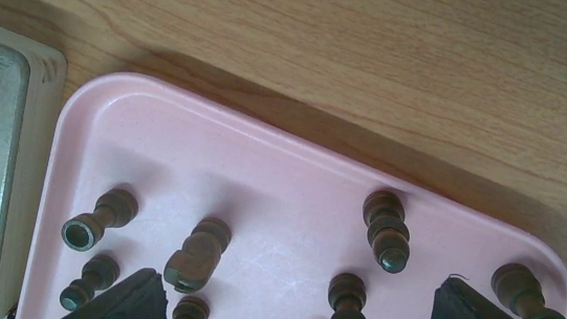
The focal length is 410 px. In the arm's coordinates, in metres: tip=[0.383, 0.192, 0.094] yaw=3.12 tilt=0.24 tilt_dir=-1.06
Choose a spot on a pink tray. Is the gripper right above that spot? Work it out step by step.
Pink tray: at (196, 160)
Where the gripper would land: (326, 188)
Gap right in the image ≈ -0.055 m
Gap up in the image ≈ 0.010 m
Image right, in the arm's axes = (cos(yaw), sin(yaw)) = (cos(3.12), sin(3.12)) = (-1.000, 0.022)
Image up, in the arm's axes = (-sin(yaw), cos(yaw)) = (-0.022, -1.000)
Move = gap right × image right + gap up × image up = -0.055 × (-1.000, 0.022) + 0.010 × (-0.022, -1.000) = (0.055, -0.011) m
Target = tip + move = (0.383, 0.192) + (0.055, -0.011) = (0.438, 0.181) m
Distance to move = √(0.055² + (-0.011)²) = 0.056 m
Lined up (within 0.02 m)? 0.056 ≥ 0.02, so no
